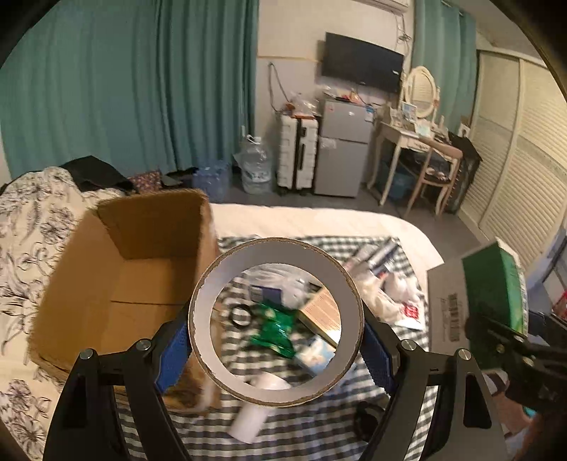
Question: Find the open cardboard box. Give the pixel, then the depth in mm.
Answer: (x=117, y=269), 339 millimeters

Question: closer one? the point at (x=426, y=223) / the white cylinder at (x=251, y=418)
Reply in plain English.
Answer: Depth-wise, of the point at (x=426, y=223) and the white cylinder at (x=251, y=418), the nearer is the white cylinder at (x=251, y=418).

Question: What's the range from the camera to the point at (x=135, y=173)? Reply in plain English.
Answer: The point at (x=135, y=173) sits 1508 millimeters from the camera.

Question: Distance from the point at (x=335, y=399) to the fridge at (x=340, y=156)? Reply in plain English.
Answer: The distance from the fridge at (x=340, y=156) to the point at (x=335, y=399) is 1601 millimeters.

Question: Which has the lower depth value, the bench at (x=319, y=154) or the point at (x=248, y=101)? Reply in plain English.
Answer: I can't see the bench here.

